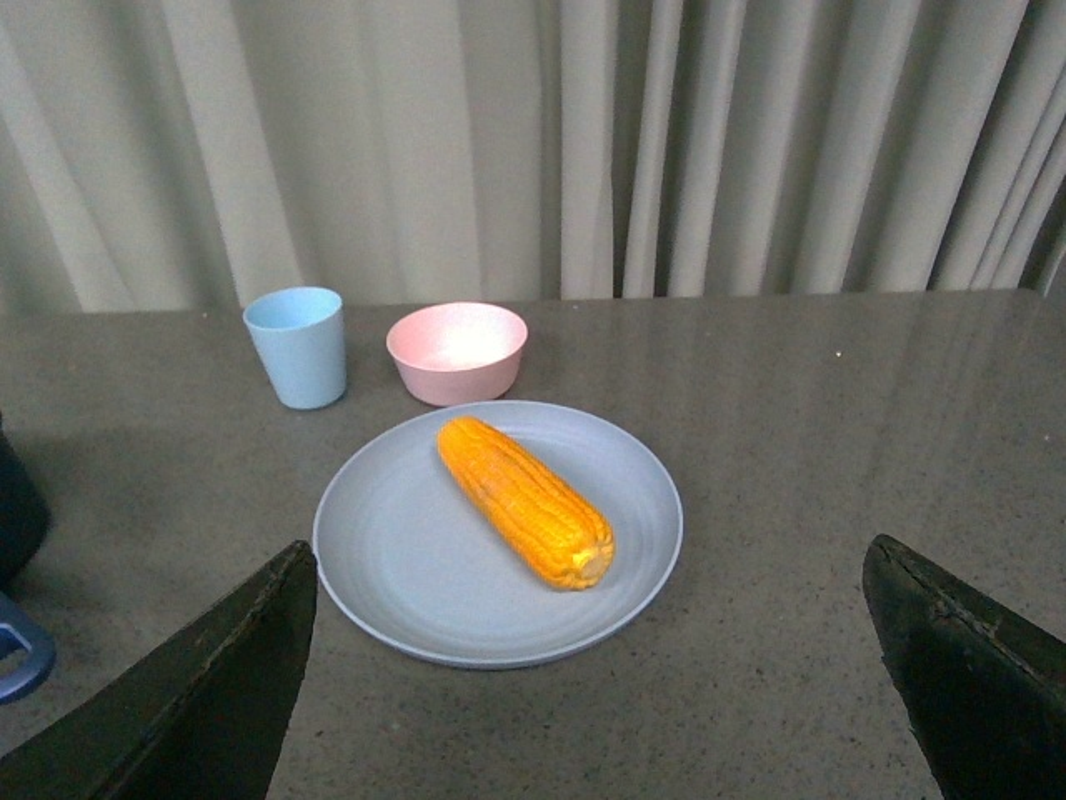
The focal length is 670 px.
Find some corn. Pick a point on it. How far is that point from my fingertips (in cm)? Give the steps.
Where the fingertips would meet: pixel (585, 556), depth ~ 10.0 cm
Corn: pixel (520, 497), depth ~ 39.2 cm
Forward = object depth - fingertip depth = 39.2 - 10.0 = 29.2 cm
Right of the fingertips ~ -1.5 cm
Down from the fingertips ~ 3.0 cm
Distance = sqrt(forward**2 + right**2 + down**2) = sqrt(29.2**2 + (-1.5)**2 + 3.0**2) = 29.4 cm
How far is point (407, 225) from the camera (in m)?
0.673
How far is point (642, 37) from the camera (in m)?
0.585
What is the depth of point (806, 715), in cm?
32.3
